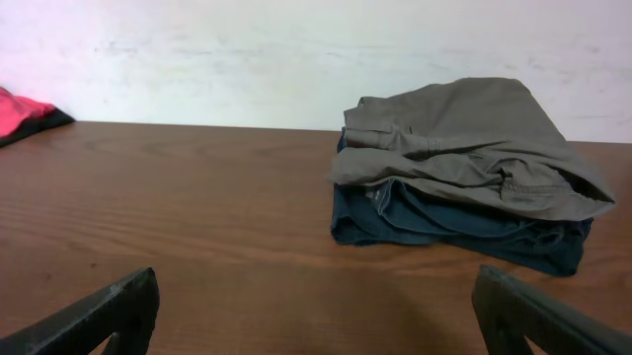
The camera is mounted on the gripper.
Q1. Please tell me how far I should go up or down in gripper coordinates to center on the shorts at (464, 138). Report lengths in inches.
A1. down by 1.1 inches

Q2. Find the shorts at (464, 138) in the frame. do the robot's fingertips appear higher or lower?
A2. lower

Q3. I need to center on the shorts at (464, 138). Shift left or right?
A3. right

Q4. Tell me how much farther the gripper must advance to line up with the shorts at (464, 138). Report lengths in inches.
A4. 9.4 inches

